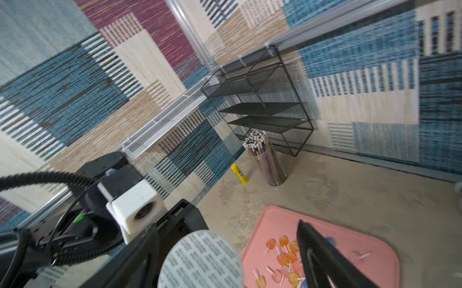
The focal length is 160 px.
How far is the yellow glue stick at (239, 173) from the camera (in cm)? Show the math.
Physical size: about 10.1 cm
Endpoints: (232, 164), (246, 183)
Size in the image = sqrt((246 - 232)^2 + (183 - 164)^2) = 24 px
Distance = focal length * physical size / size in the image = 160 * 10.1 / 24 = 67.3 cm
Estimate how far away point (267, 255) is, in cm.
43.1
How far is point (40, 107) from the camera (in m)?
0.512
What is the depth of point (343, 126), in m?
0.495
